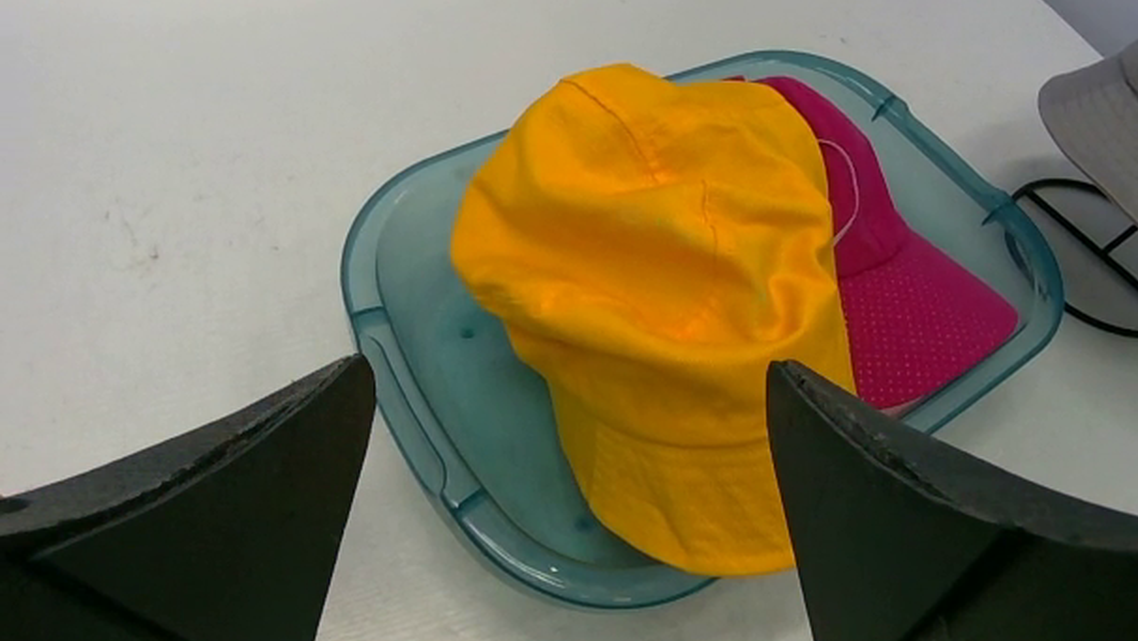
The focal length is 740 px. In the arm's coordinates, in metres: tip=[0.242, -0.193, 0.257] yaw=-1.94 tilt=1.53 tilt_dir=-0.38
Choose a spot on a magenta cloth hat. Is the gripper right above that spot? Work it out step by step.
Magenta cloth hat: at (924, 320)
Spot straight below the gripper: (508, 631)
Gap right in the picture ≈ 0.189 m
Gap up in the picture ≈ 0.132 m
Picture right, in the arm's axes = (cos(yaw), sin(yaw)) = (cos(-1.94), sin(-1.94)) = (-0.361, -0.933)
Picture up, in the arm's axes = (-sin(yaw), cos(yaw)) = (0.933, -0.361)
Move = gap right × picture right + gap up × picture up = 0.189 × (-0.361, -0.933) + 0.132 × (0.933, -0.361) = (0.055, -0.224) m
Goal = tip + move = (0.242, -0.193) + (0.055, -0.224) = (0.297, -0.417) m
Distance to move = √(0.055² + (-0.224)²) = 0.231 m
Lined up (within 0.02 m)? 0.231 ≥ 0.02, so no
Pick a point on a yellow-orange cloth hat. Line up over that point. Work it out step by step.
Yellow-orange cloth hat: at (645, 222)
Spot straight below the gripper: (508, 631)
Gap right in the picture ≈ 0.035 m
Gap up in the picture ≈ 0.120 m
Picture right, in the arm's axes = (cos(yaw), sin(yaw)) = (cos(-1.94), sin(-1.94)) = (-0.361, -0.933)
Picture up, in the arm's axes = (-sin(yaw), cos(yaw)) = (0.933, -0.361)
Move = gap right × picture right + gap up × picture up = 0.035 × (-0.361, -0.933) + 0.120 × (0.933, -0.361) = (0.099, -0.076) m
Goal = tip + move = (0.242, -0.193) + (0.099, -0.076) = (0.341, -0.269) m
Distance to move = √(0.099² + (-0.076)²) = 0.125 m
Lined up before the move (within 0.02 m)? 0.125 ≥ 0.02, so no
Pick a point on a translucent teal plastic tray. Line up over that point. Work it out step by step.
Translucent teal plastic tray: at (470, 418)
Spot straight below the gripper: (508, 631)
Gap right in the picture ≈ -0.030 m
Gap up in the picture ≈ 0.104 m
Picture right, in the arm's axes = (cos(yaw), sin(yaw)) = (cos(-1.94), sin(-1.94)) = (-0.361, -0.933)
Picture up, in the arm's axes = (-sin(yaw), cos(yaw)) = (0.933, -0.361)
Move = gap right × picture right + gap up × picture up = -0.030 × (-0.361, -0.933) + 0.104 × (0.933, -0.361) = (0.108, -0.010) m
Goal = tip + move = (0.242, -0.193) + (0.108, -0.010) = (0.350, -0.203) m
Distance to move = √(0.108² + (-0.010)²) = 0.108 m
Lined up before the move (within 0.02 m)? 0.108 ≥ 0.02, so no
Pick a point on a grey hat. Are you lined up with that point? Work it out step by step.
Grey hat: at (1123, 117)
Spot straight below the gripper: (508, 631)
Gap right in the picture ≈ 0.316 m
Gap up in the picture ≈ 0.251 m
Picture right, in the arm's axes = (cos(yaw), sin(yaw)) = (cos(-1.94), sin(-1.94)) = (-0.361, -0.933)
Picture up, in the arm's axes = (-sin(yaw), cos(yaw)) = (0.933, -0.361)
Move = gap right × picture right + gap up × picture up = 0.316 × (-0.361, -0.933) + 0.251 × (0.933, -0.361) = (0.120, -0.385) m
Goal = tip + move = (0.242, -0.193) + (0.120, -0.385) = (0.362, -0.578) m
Distance to move = √(0.120² + (-0.385)²) = 0.403 m
Lined up (within 0.02 m)? 0.403 ≥ 0.02, so no
